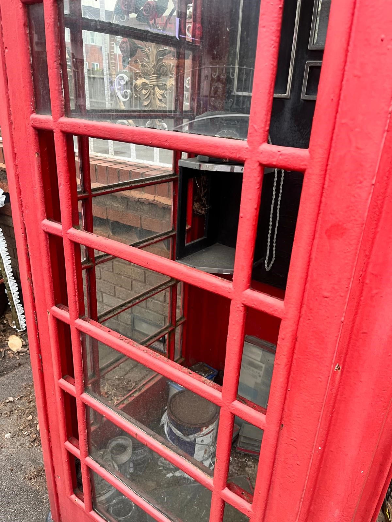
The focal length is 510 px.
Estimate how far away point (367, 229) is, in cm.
118.6
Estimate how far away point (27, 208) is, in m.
1.692
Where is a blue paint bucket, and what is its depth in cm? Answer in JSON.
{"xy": [193, 424], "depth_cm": 208.7}
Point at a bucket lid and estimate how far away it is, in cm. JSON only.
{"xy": [192, 409], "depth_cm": 221.5}
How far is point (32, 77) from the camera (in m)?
1.532
